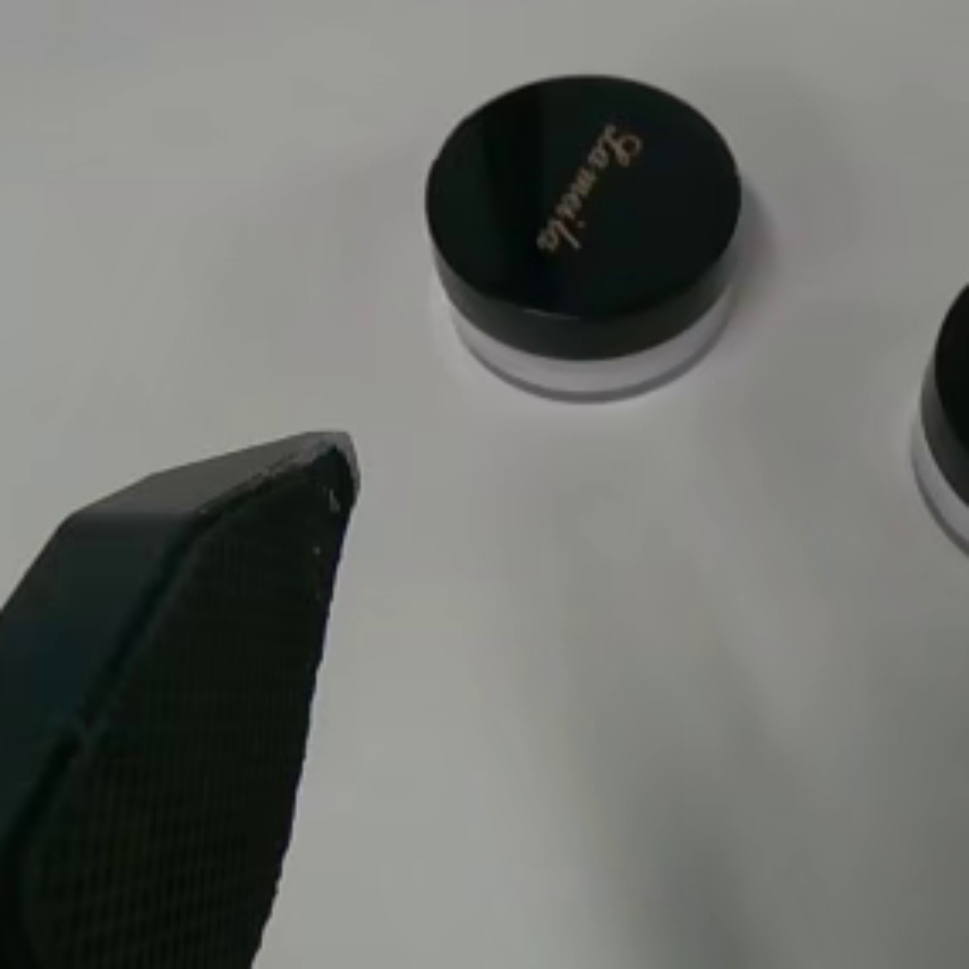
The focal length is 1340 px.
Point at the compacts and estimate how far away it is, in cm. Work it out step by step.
Location: (586, 212)
Endpoints: (584, 76), (584, 399)
Span in the image = 399 − 76 = 323 px
Actual span ≈ 5.6 cm
Depth = focal length × actual span / span in the image = 1340 × 5.6 / 323 = 23.2 cm
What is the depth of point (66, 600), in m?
0.068
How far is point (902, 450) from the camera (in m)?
0.218
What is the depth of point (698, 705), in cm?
19.5
